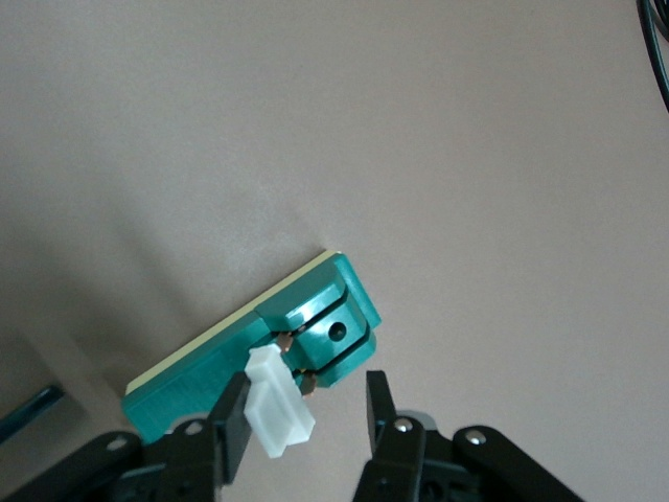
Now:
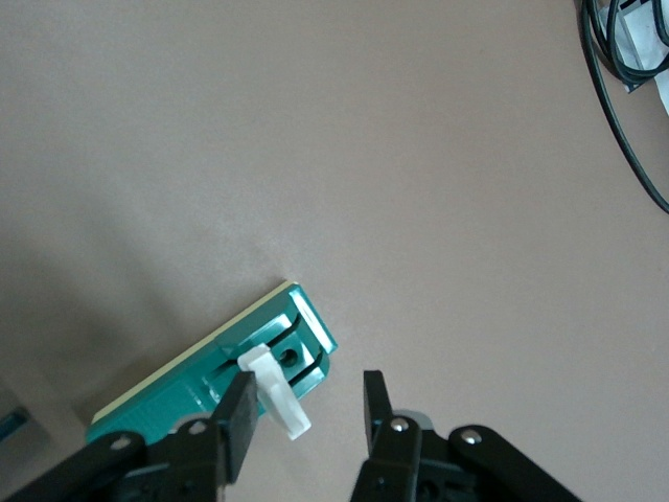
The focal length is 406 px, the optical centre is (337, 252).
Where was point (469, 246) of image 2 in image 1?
[514, 220]
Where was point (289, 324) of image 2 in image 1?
[338, 295]
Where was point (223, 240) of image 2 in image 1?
[261, 204]
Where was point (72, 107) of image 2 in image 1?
[102, 53]
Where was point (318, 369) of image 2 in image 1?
[367, 344]
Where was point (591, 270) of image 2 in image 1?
[635, 250]
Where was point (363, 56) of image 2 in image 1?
[409, 11]
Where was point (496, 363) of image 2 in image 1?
[536, 344]
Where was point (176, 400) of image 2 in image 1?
[216, 372]
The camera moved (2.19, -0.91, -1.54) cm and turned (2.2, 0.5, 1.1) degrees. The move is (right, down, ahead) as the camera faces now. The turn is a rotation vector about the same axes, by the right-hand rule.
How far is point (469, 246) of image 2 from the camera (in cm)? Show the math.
Same point in image 1: (514, 220)
Lens distortion: small
With the camera's turn undone = (514, 220) rotated by (-2.2, -0.5, -1.1) degrees = (509, 232)
Shift in x = 509 - 469 = 40 px
Pixels from centre = 509 - 337 = 172 px
Depth = (focal length * move right - pixels from centre * move ahead) / shift = (406 * 2.19 - 172 * (-1.54)) / 40 = (889.14 - (-264.88)) / 40 = 1154.02 / 40 = 28.9 cm
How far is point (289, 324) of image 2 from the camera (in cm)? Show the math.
Same point in image 1: (338, 295)
Lens distortion: small
With the camera's turn undone = (338, 295) rotated by (-2.2, -0.5, -1.1) degrees = (335, 311)
Shift in x = 335 - 289 = 46 px
Pixels from centre = 335 - 337 = -2 px
Depth = (focal length * move right - pixels from centre * move ahead) / shift = (406 * 2.19 - (-2) * (-1.54)) / 46 = (889.14 - 3.08) / 46 = 886.06 / 46 = 19.3 cm
